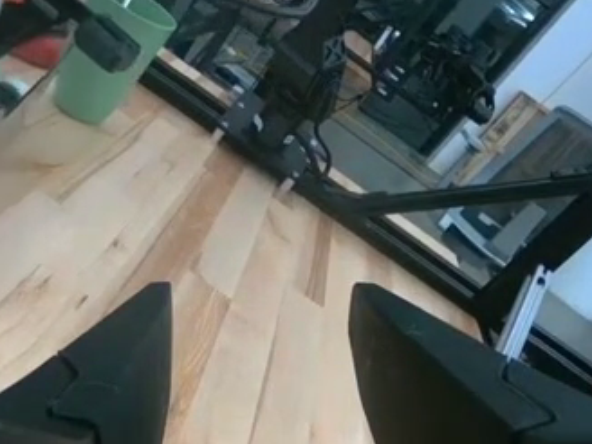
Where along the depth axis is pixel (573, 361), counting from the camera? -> That's 855 millimeters.
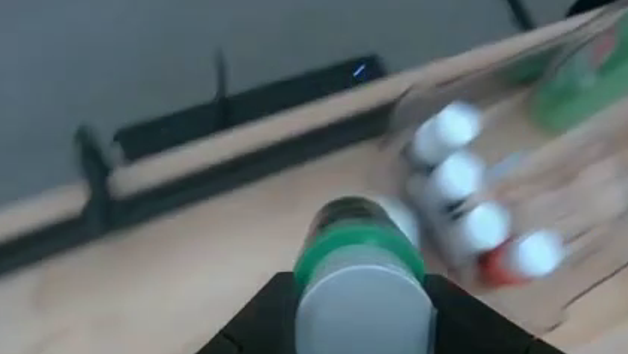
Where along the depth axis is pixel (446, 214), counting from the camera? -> That's 299 millimeters.
